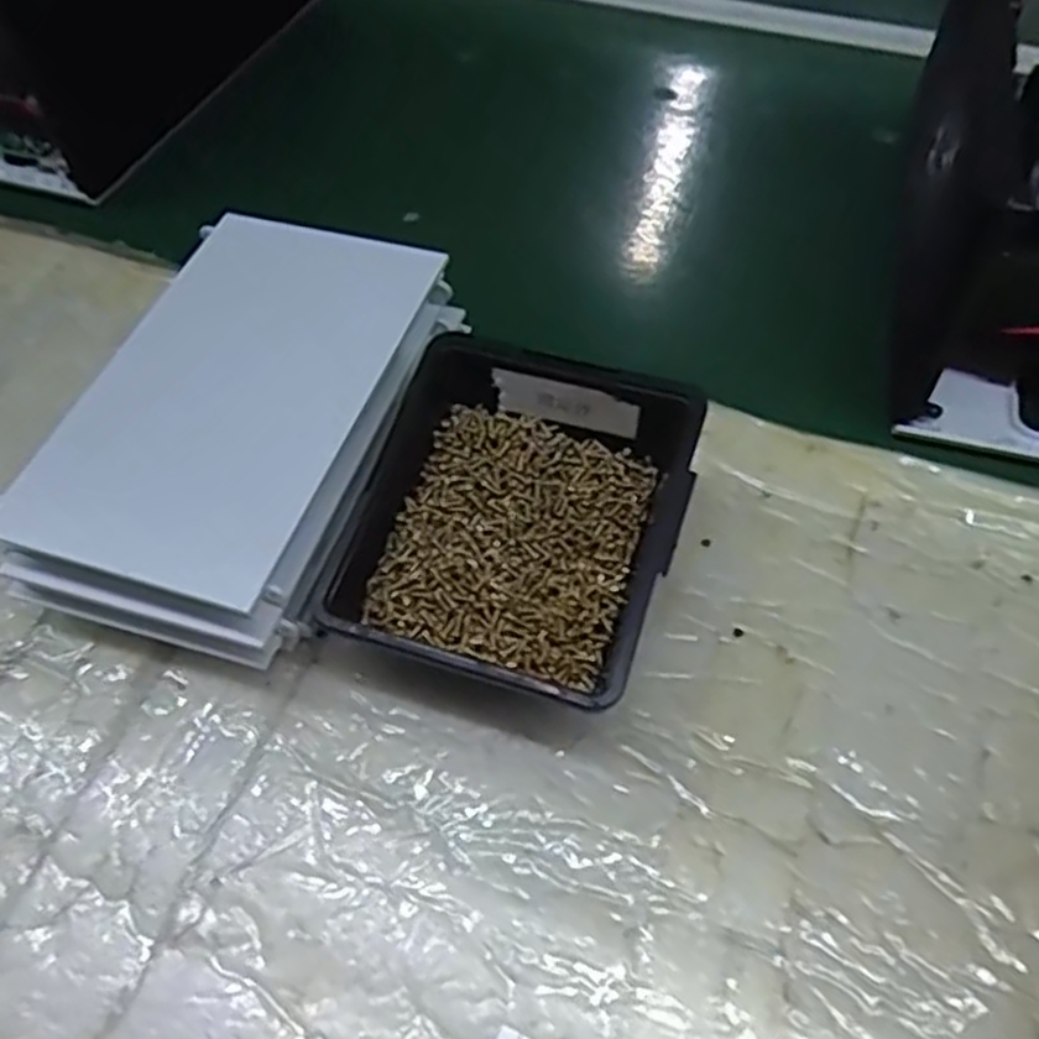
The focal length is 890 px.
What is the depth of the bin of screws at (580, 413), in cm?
37.4
